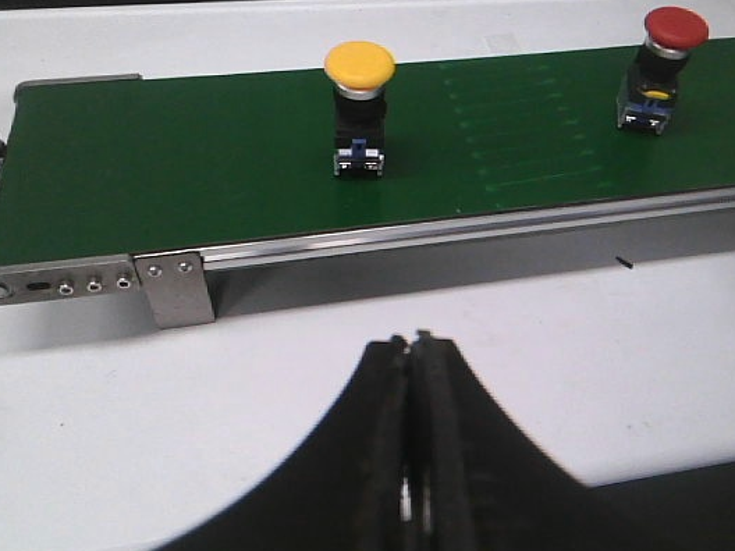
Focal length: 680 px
the red button at pixel (x=675, y=28) camera range (inches) = 16.0
the yellow button at pixel (x=359, y=64) physical width (inches) = 1.5
the yellow button at pixel (x=359, y=64) z distance from camera (inches) = 14.7
the red button at pixel (x=675, y=28) - width (inches) = 1.4
